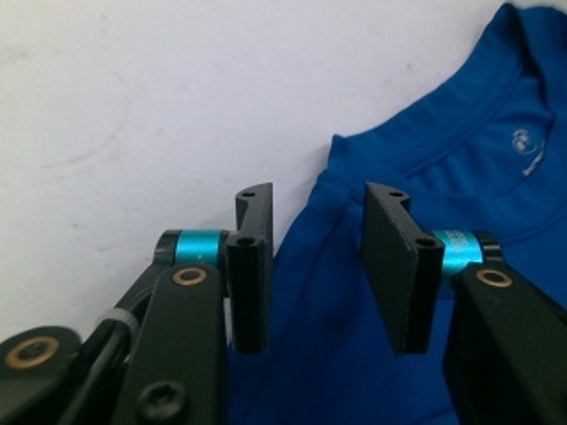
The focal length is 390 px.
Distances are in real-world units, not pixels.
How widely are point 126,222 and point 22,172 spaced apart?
0.037 m

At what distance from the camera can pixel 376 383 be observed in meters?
0.092

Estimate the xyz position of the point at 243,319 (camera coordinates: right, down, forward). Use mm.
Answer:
(-8, 22, 78)

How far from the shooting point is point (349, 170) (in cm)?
11.6

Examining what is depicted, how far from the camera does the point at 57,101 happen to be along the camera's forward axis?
0.131m

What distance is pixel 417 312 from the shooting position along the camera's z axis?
2.96 inches

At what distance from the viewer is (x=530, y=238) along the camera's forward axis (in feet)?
0.425

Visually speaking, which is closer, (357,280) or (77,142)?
(357,280)

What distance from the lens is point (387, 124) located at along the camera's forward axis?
143mm

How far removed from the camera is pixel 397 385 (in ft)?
0.302

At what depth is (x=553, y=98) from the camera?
0.162 m

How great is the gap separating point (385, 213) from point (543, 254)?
0.255ft

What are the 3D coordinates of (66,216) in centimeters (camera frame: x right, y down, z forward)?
(-6.4, 0.1, 11.3)

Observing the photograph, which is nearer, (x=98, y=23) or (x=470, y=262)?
(x=470, y=262)

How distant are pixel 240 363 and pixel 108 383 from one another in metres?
0.038

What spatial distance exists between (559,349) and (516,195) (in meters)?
0.099

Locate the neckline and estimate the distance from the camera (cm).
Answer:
(530,190), 13.9 cm

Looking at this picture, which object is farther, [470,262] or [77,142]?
[77,142]
